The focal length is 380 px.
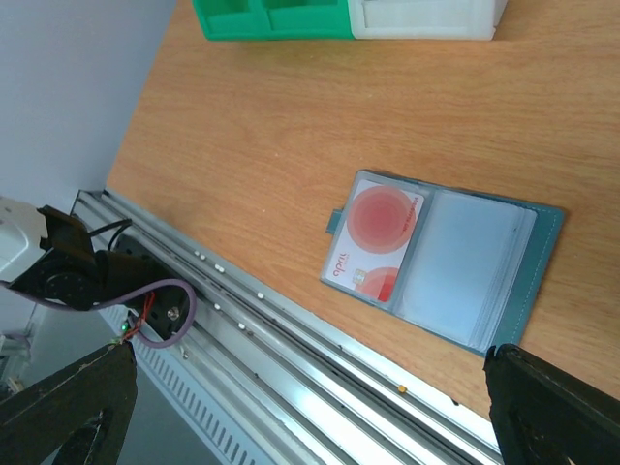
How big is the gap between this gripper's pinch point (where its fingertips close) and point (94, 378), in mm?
48

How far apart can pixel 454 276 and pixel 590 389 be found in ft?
0.641

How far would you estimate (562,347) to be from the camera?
8.71 inches

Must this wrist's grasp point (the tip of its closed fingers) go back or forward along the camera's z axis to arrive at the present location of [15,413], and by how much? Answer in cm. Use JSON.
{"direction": "back", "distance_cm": 3.4}

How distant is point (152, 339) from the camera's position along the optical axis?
44.7 centimetres

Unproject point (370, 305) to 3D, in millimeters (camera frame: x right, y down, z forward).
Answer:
(49, 59, 297)

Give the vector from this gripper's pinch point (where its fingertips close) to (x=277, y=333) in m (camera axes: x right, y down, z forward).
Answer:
(-0.028, 0.063, 0.261)

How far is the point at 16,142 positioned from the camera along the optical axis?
1.974 ft

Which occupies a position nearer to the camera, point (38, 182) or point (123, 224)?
point (123, 224)

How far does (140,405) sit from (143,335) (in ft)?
0.269

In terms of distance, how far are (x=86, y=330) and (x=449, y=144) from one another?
1.825ft

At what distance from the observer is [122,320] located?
1.667 feet

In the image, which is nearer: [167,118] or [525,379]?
[525,379]

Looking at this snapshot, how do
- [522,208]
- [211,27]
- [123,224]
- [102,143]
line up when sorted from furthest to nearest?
1. [102,143]
2. [123,224]
3. [211,27]
4. [522,208]

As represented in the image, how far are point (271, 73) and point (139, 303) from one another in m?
0.313

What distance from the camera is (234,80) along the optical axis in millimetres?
475

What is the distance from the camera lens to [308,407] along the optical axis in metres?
0.315

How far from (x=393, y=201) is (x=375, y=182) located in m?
0.023

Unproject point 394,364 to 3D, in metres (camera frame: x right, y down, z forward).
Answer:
(0.065, 0.100, 0.282)

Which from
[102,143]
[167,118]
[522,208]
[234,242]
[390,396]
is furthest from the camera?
[102,143]

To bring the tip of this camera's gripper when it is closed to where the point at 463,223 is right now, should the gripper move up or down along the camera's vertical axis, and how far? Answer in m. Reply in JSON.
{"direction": "up", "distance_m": 0.038}

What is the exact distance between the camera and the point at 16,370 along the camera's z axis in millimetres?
669

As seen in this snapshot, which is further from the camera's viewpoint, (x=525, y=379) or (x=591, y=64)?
(x=591, y=64)

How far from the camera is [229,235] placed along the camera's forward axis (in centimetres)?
42.0

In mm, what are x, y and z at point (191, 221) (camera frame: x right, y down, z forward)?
(-142, -10, 467)

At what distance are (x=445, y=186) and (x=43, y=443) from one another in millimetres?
273

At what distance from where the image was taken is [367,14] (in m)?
0.310
